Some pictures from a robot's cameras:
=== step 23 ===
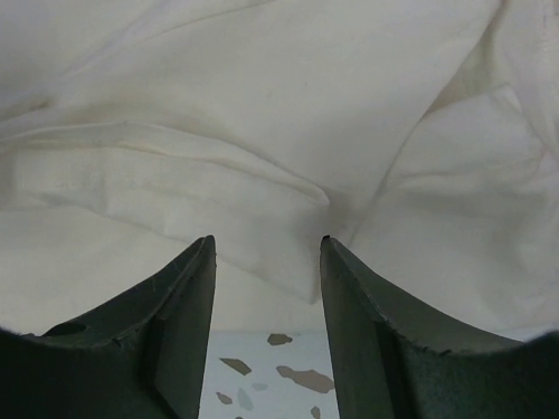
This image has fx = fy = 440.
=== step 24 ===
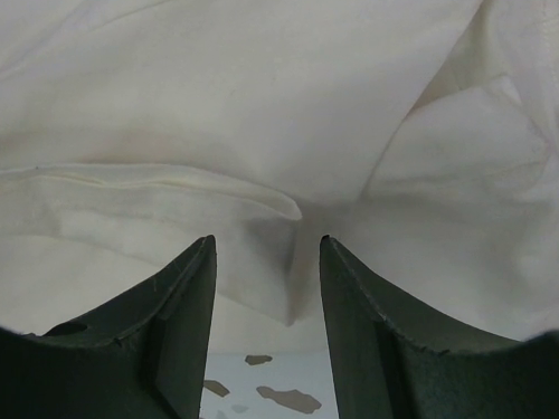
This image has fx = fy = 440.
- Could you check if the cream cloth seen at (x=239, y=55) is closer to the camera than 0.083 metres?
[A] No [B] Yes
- A
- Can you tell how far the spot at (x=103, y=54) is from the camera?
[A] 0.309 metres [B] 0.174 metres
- B
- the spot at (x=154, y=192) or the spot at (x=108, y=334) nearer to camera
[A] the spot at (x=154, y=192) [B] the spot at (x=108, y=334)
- B
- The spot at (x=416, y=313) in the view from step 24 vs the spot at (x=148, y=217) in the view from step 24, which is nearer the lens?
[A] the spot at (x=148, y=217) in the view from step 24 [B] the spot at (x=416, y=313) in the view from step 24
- B
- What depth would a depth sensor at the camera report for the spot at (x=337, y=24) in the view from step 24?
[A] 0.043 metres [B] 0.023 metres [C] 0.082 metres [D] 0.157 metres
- D
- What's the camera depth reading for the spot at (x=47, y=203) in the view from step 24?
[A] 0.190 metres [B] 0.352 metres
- A
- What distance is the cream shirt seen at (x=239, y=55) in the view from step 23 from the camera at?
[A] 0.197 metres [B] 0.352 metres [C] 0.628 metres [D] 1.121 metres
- A
